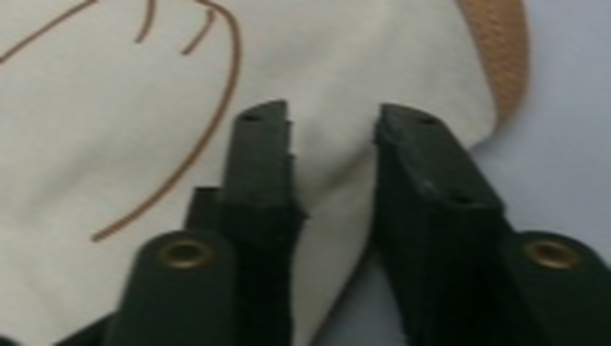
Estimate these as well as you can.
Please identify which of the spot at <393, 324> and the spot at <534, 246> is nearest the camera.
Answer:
the spot at <534, 246>
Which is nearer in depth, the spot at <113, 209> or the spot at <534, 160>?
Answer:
the spot at <113, 209>
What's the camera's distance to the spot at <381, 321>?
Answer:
around 0.103 metres
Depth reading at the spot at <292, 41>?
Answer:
around 0.107 metres
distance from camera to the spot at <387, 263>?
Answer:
around 0.089 metres
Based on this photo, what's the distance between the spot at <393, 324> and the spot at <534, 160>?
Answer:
around 0.041 metres
